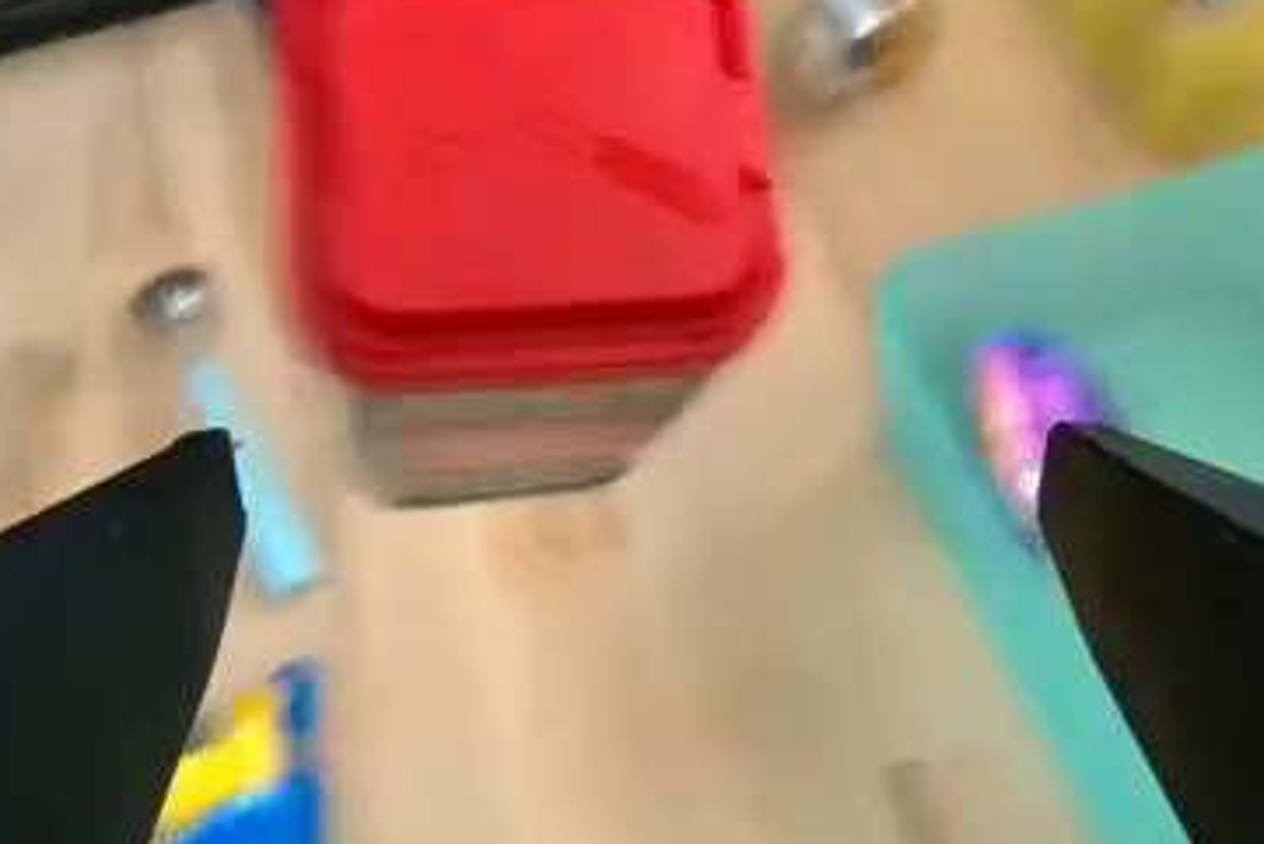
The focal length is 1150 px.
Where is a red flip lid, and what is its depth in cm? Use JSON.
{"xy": [537, 236], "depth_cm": 10.1}
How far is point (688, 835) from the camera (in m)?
0.293
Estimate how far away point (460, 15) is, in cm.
10.6
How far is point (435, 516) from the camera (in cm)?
36.0
